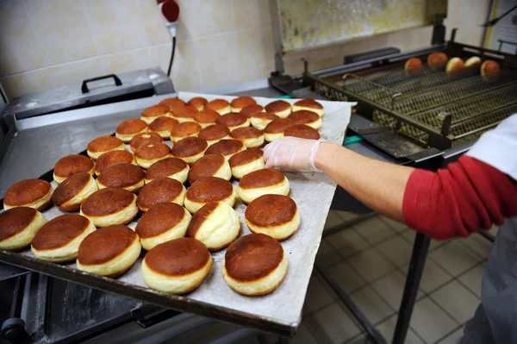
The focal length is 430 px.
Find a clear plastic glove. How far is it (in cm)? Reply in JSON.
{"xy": [292, 153], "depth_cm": 73.5}
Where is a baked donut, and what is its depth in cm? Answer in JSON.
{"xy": [177, 265], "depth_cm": 56.8}
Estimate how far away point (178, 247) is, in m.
0.59
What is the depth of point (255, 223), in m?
0.65
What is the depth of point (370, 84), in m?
1.07
